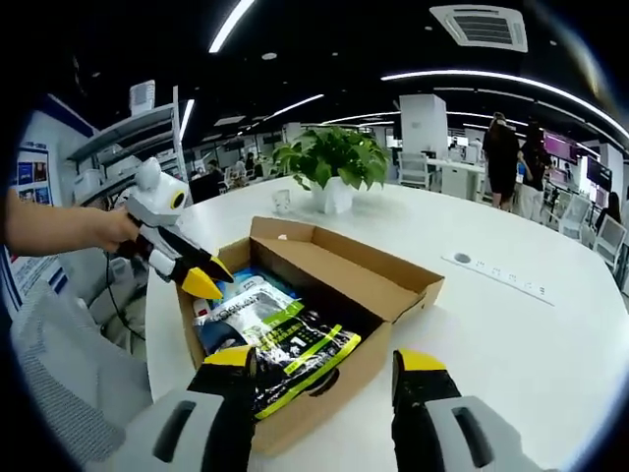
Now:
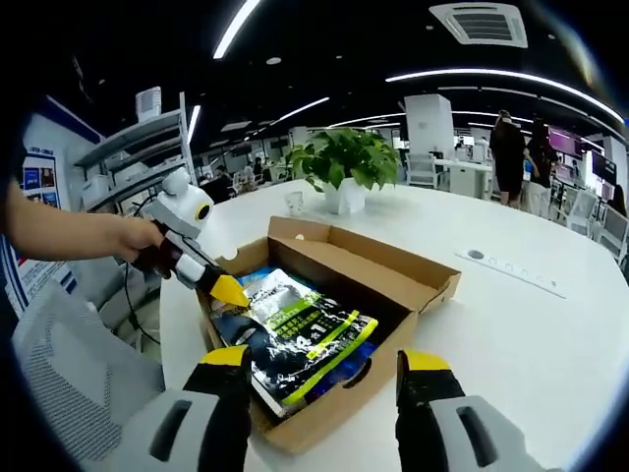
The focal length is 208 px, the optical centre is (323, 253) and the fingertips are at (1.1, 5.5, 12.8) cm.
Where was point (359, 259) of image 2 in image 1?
[341, 261]
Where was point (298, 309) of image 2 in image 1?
[279, 320]
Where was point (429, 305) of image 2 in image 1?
[405, 314]
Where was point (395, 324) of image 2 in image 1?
[367, 333]
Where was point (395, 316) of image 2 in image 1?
[369, 324]
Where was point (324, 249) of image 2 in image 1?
[307, 250]
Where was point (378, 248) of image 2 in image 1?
[362, 250]
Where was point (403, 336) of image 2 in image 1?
[375, 347]
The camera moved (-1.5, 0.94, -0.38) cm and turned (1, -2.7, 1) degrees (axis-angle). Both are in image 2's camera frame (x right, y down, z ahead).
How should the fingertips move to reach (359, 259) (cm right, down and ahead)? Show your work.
Match in image 1: (341, 261)
Lens distortion: small
Without the rotation = (341, 261) rotated by (-1, 2.7, -1) degrees = (351, 264)
Parallax in x = 351 − 359 = -8 px, too small to triangulate
Depth by eye ≈ 37.3 cm
Right of the camera = (x − centre x) × depth ÷ focal length = (359 − 323) × 37.3 ÷ 208 = 6.5 cm
Down from the camera = (y − centre y) × depth ÷ focal length = (259 − 253) × 37.3 ÷ 208 = 1.1 cm
Offset = (right, down, depth) − fingertips = (6.5, 1.1, 37.3) − (1.1, 5.5, 12.8) = (5.4, -4.4, 24.5) cm
Is that point where the fingertips would close? no
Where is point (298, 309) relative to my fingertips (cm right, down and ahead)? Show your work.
Match in image 1: (279, 320)
Lens distortion: too large to triangulate
Depth by eye ≈ 21.5 cm
Right of the camera ≈ -2.7 cm
Down from the camera ≈ 6.0 cm
Offset = (right, down, depth) − fingertips = (-2.7, 6.0, 21.5) − (1.1, 5.5, 12.8) = (-3.8, 0.5, 8.7) cm
Is that point where the fingertips would close? no
